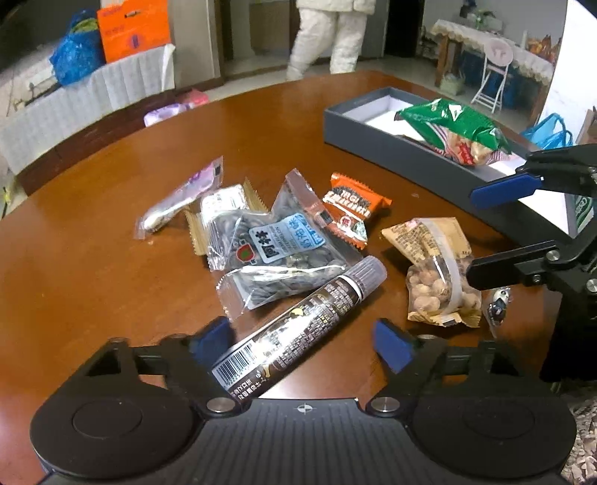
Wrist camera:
Which is the far one, the surface at (340, 212) or the surface at (281, 378)?
the surface at (340, 212)
How far would I have to move to get from the surface at (443, 163) to the surface at (281, 378) in a straight line?
21.5 centimetres
Looking at this photo, what's the depth of the surface at (355, 197)?
20.6 centimetres
I'm wondering how far the surface at (234, 297) is from the surface at (459, 65).
329.7 centimetres
Say how far the surface at (409, 204) is from the surface at (340, 212).
8.0 centimetres
Identify whichever of the surface at (409, 204) and the surface at (234, 297) lies farther from the camera.
the surface at (409, 204)
Distance of the surface at (443, 163) from the lens?
21.7 centimetres
